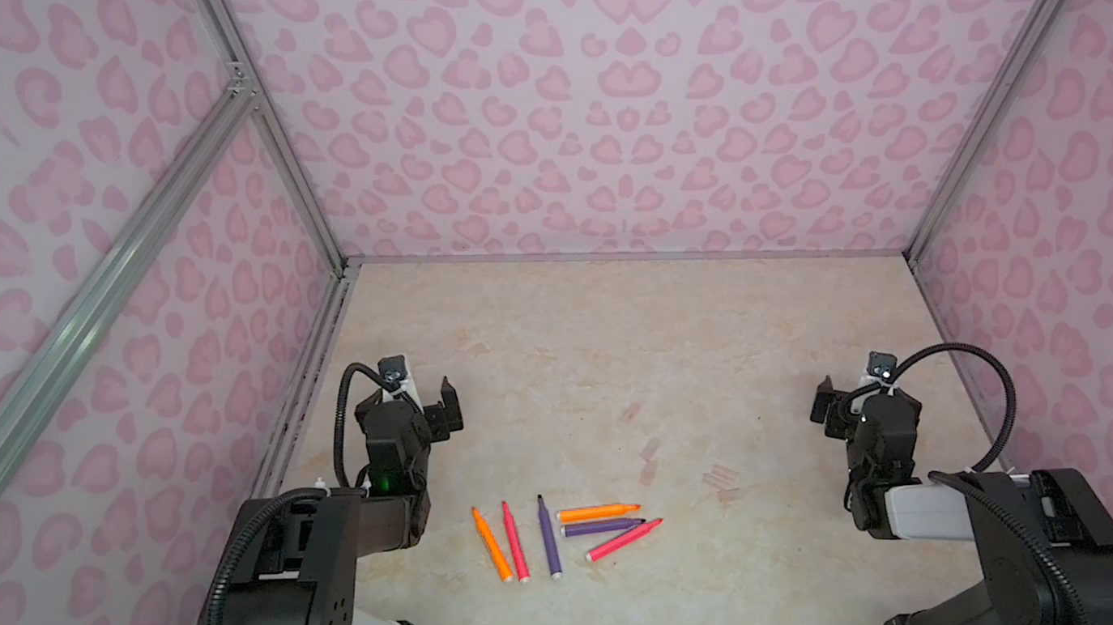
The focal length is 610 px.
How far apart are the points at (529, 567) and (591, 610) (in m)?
0.103
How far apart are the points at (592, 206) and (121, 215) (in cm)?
72.6
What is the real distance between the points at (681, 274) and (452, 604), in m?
0.709
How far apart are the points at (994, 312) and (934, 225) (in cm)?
23.1
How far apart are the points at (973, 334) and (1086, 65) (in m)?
0.468
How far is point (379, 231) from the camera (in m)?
1.214
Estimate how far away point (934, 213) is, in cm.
117.5
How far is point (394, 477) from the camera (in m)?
0.720
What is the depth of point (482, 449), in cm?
97.3
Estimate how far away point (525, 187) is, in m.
1.139
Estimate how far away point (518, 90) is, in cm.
99.6
